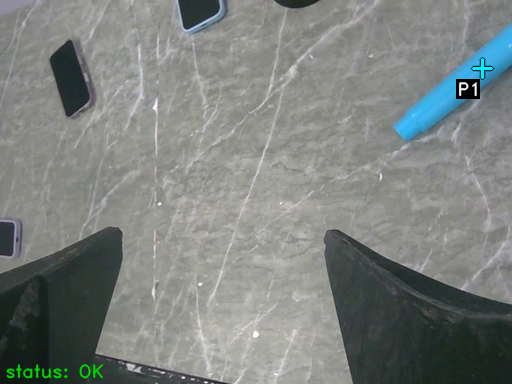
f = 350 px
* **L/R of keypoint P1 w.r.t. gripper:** right
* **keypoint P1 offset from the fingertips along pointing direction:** 24.5 cm
